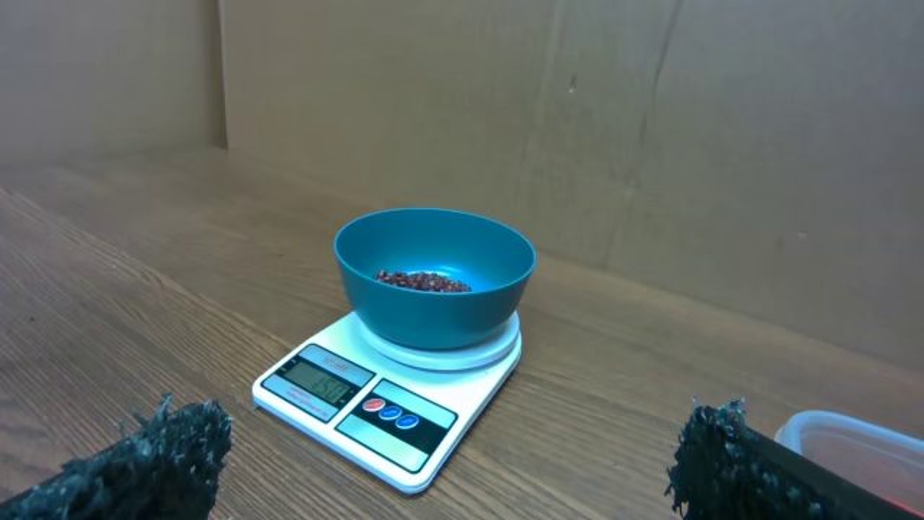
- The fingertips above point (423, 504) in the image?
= yes
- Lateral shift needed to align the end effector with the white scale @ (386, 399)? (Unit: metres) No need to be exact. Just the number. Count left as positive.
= +0.05
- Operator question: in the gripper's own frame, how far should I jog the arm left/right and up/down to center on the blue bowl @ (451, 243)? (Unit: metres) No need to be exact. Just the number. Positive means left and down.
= +0.01, +0.11
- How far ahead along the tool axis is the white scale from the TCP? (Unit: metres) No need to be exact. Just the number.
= 0.19
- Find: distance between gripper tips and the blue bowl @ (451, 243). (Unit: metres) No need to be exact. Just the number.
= 0.38
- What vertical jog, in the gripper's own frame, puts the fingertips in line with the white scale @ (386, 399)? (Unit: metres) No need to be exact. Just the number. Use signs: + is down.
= +0.16
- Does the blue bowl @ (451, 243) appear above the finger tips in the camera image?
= yes
